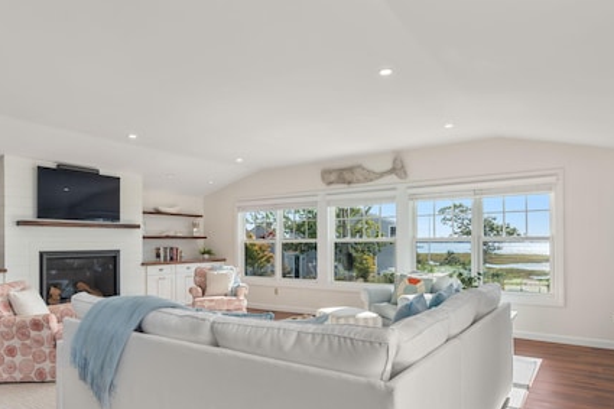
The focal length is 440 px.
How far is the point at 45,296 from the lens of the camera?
5388mm

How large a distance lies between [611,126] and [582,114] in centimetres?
41

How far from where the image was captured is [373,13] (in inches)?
105

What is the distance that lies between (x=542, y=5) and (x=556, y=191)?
368 centimetres

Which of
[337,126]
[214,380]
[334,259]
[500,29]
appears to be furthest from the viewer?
[334,259]

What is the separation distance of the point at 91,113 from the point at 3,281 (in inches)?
93.7

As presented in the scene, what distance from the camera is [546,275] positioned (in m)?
5.45

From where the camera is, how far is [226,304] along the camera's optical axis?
5835mm

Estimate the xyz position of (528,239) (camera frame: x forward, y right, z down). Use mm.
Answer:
(5575, 2662, 440)

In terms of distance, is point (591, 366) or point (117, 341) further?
point (591, 366)

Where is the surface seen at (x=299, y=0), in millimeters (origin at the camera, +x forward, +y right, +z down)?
(2504, -49, -1099)

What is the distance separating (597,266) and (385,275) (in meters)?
2.56

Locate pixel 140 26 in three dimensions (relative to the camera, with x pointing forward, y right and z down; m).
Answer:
(2.71, -1.02, -1.07)

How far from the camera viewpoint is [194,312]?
217 centimetres

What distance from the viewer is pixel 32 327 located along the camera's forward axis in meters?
3.47

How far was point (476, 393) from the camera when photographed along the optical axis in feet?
7.67

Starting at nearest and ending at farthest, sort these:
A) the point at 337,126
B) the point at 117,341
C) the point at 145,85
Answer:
1. the point at 117,341
2. the point at 145,85
3. the point at 337,126

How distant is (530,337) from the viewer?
17.7ft

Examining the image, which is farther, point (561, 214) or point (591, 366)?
point (561, 214)

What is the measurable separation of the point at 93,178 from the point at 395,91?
435cm

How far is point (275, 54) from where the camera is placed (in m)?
3.16

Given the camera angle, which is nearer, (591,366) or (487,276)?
(591,366)

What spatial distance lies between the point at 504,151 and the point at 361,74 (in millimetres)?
2932
